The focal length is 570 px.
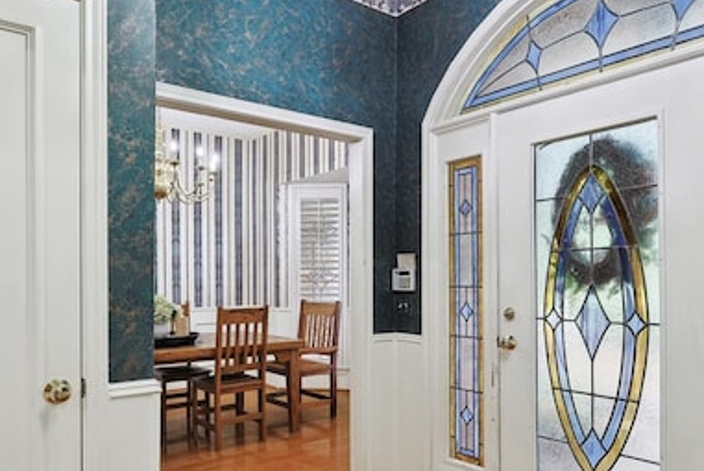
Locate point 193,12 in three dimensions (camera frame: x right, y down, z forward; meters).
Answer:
(-0.75, -1.04, 2.73)

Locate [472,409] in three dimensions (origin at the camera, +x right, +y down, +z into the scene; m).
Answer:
(0.65, 0.94, 3.01)

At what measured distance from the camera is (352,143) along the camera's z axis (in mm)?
3419

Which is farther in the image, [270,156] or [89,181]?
[270,156]

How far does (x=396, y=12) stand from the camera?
3589 millimetres

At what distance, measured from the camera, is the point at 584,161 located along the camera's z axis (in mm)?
2567

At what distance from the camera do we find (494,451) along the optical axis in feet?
9.24

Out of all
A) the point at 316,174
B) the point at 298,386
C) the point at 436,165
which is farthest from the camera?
the point at 316,174

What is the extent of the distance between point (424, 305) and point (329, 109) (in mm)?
1219

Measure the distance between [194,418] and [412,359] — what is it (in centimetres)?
209

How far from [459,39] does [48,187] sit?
2321 millimetres

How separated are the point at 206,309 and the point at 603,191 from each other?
5009 mm

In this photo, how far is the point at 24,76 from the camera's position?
1623 mm

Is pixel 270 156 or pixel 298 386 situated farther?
pixel 270 156

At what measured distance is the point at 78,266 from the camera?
166cm

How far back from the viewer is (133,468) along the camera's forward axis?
1.72 m

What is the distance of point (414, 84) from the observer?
3.44 m

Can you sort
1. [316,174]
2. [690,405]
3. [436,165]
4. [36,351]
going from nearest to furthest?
[36,351] → [690,405] → [436,165] → [316,174]

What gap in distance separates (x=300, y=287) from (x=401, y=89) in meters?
3.57

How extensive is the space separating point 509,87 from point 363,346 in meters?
1.60

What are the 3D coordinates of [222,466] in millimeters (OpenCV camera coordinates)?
(-889, 1586, 3732)

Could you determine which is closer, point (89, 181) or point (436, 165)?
point (89, 181)

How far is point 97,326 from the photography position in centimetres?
167
